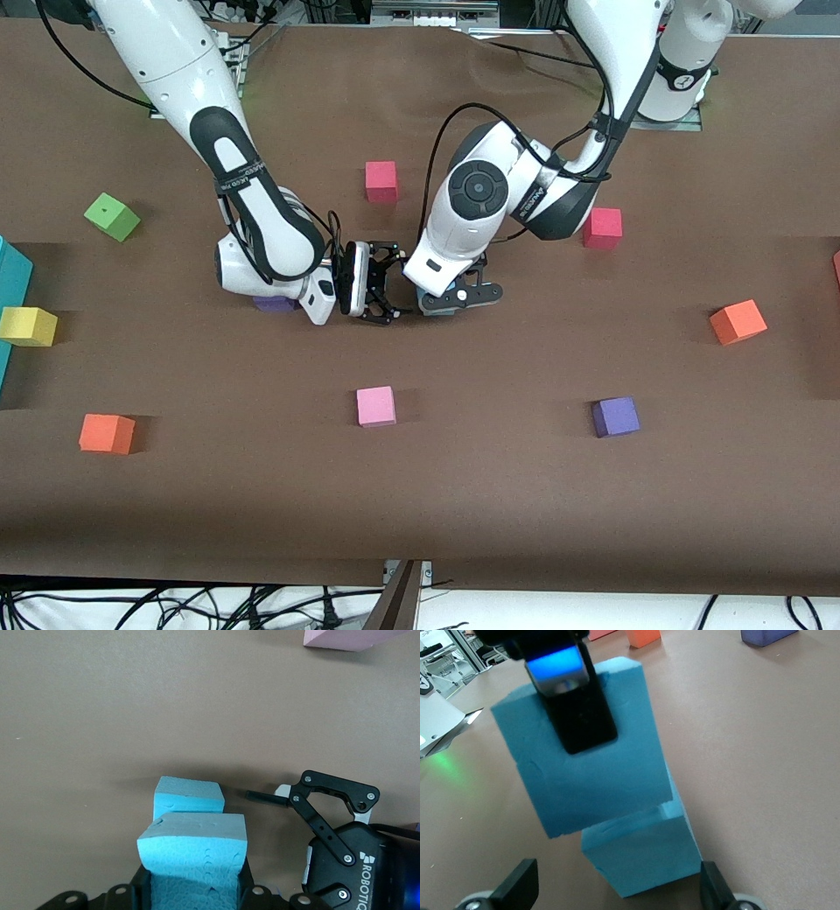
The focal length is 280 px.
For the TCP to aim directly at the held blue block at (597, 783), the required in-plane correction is 1.0 centimetres to the left and 5.5 centimetres up.
